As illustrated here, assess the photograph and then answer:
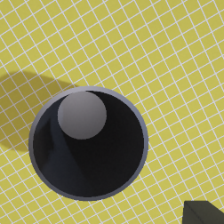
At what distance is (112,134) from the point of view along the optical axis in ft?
0.89

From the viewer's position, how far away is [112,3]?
0.29 metres

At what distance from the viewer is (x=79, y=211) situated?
319mm

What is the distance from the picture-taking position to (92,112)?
0.30m

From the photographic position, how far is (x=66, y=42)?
0.944 feet

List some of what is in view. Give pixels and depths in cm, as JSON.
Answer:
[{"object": "cup", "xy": [88, 143], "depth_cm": 29.0}]
